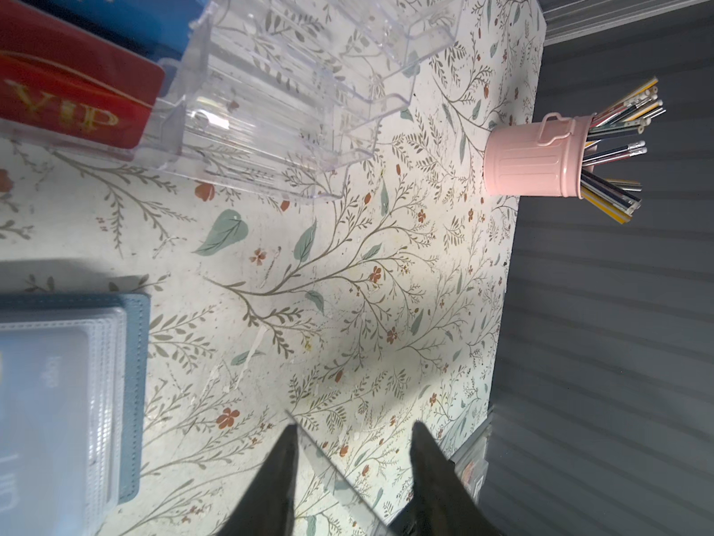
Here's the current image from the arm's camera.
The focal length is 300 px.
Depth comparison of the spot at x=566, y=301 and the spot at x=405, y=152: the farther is the spot at x=566, y=301.
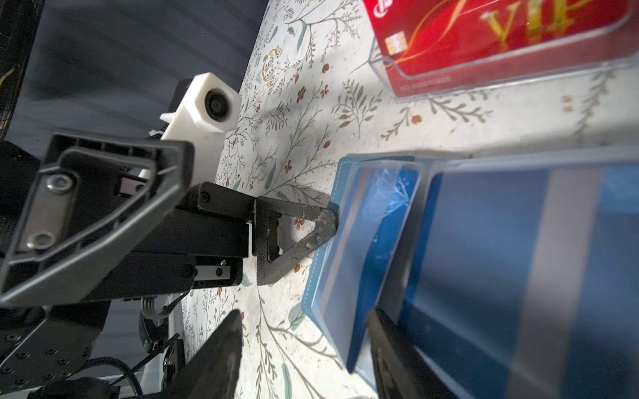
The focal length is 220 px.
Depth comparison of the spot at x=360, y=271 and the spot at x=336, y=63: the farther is the spot at x=336, y=63.
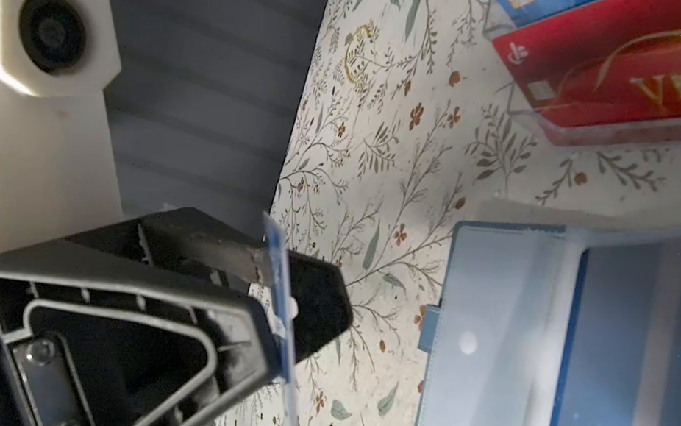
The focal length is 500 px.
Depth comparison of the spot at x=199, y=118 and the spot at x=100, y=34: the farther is the spot at x=199, y=118.
